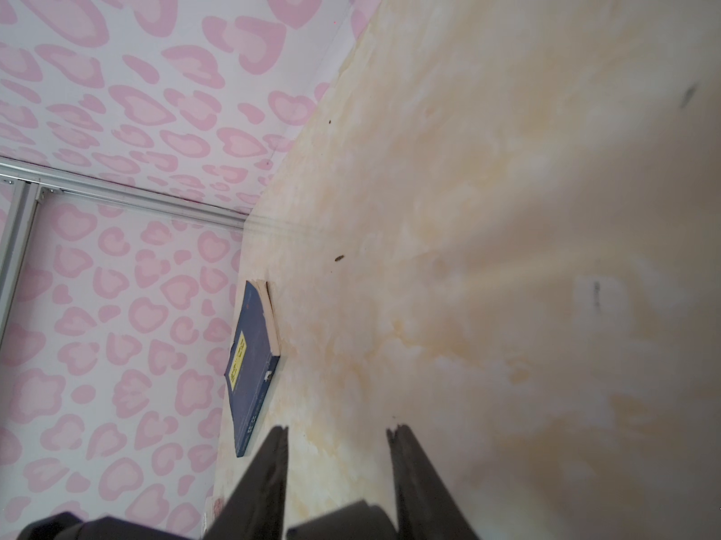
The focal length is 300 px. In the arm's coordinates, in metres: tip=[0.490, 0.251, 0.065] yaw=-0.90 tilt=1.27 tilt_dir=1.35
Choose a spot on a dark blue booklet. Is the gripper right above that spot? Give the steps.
Dark blue booklet: pixel (255, 351)
Going straight down, the gripper lands at: (456, 433)
Gap right in the picture ≈ -0.296 m
Gap up in the picture ≈ 0.061 m
Picture right, in the arm's axes = (cos(yaw), sin(yaw)) = (cos(-0.90), sin(-0.90)) = (0.622, -0.783)
Picture up, in the arm's axes = (-sin(yaw), cos(yaw)) = (0.783, 0.622)
Move = gap right × picture right + gap up × picture up = -0.296 × (0.622, -0.783) + 0.061 × (0.783, 0.622) = (-0.136, 0.270) m
Target = tip + move = (0.490, 0.251) + (-0.136, 0.270) = (0.354, 0.521) m
Length of the move = √((-0.136)² + 0.270²) = 0.302 m
Lined up (within 0.02 m)? 0.302 ≥ 0.02, so no
